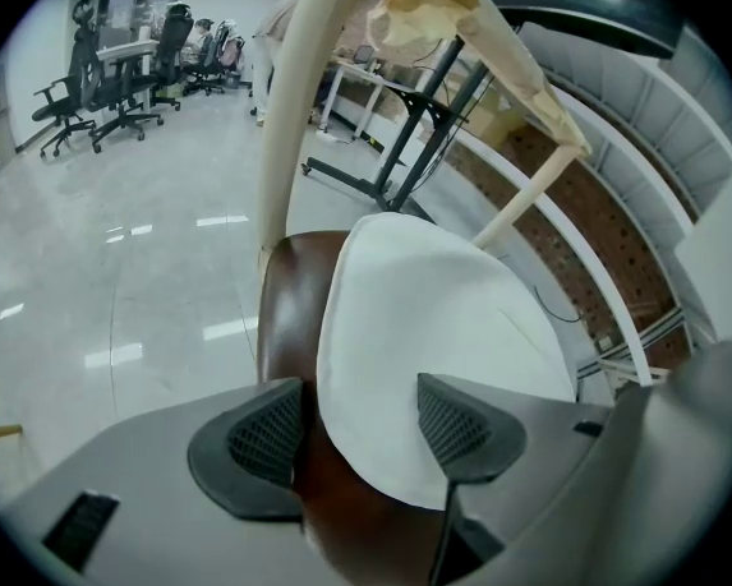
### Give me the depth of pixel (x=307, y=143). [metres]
1.313 metres

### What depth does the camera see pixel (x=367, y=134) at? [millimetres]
1959 millimetres

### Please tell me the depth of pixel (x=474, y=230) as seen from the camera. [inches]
43.9 inches

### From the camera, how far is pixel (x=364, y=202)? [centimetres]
106.7 centimetres

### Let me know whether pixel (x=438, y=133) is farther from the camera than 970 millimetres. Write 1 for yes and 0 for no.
0

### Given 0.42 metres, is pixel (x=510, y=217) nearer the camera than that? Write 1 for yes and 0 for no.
1

